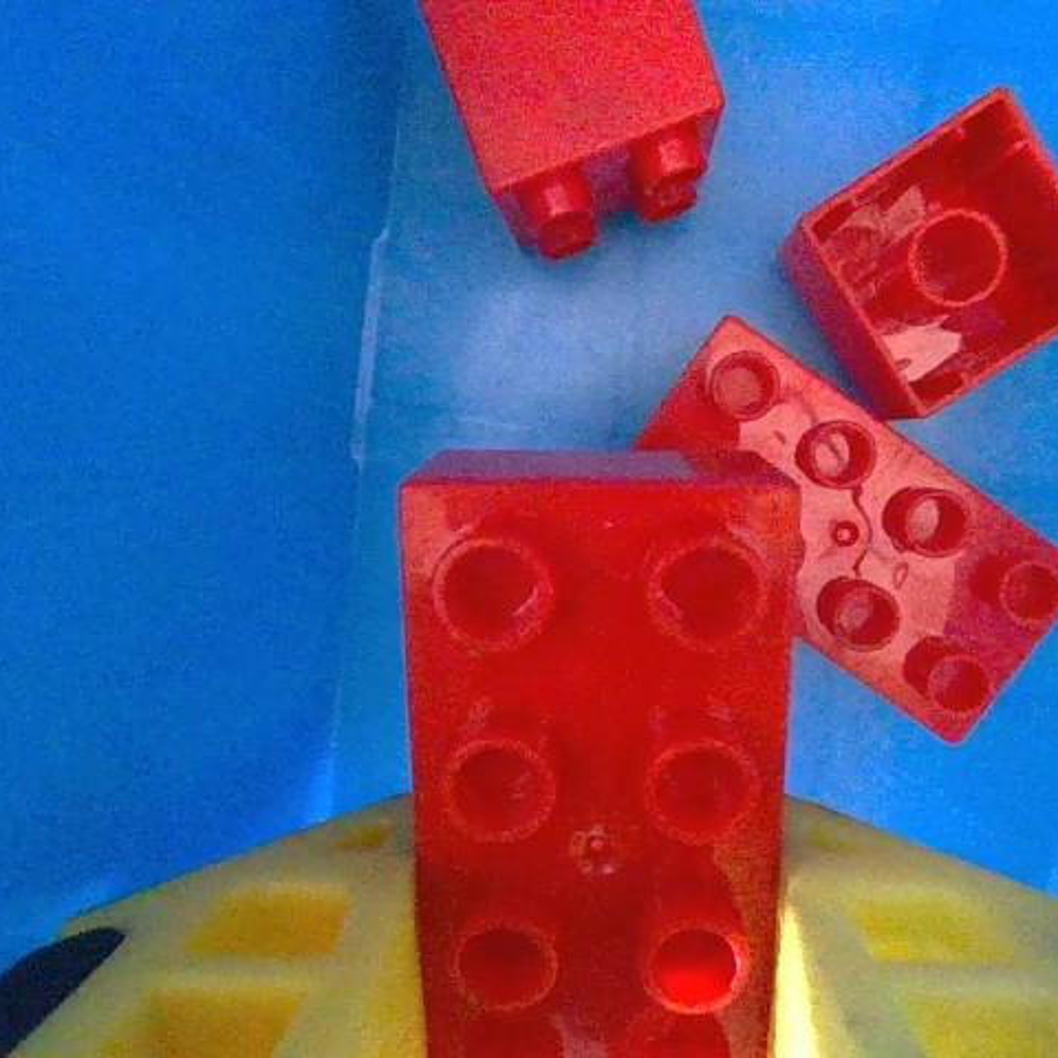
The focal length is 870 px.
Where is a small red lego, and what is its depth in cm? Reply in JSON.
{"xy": [587, 100], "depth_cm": 10.5}
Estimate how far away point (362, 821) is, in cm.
8.3
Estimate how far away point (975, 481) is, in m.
0.137
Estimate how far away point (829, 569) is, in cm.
12.2
